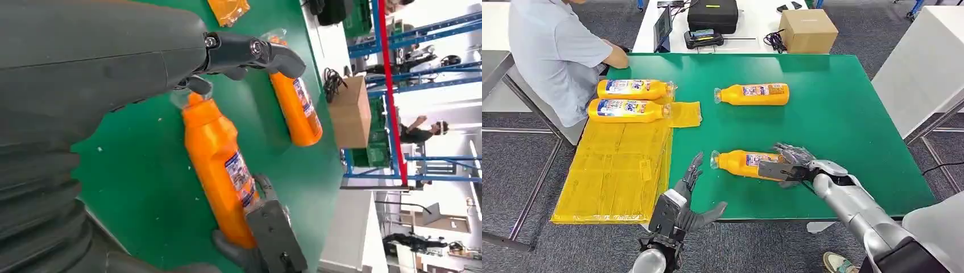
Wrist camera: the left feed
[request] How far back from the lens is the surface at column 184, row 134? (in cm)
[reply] 36.0 cm
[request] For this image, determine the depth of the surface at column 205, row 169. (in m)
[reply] 0.334 m
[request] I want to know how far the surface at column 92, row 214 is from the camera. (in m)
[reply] 0.247 m
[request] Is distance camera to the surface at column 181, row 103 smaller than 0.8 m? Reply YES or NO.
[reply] YES
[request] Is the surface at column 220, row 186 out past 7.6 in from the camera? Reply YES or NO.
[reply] YES
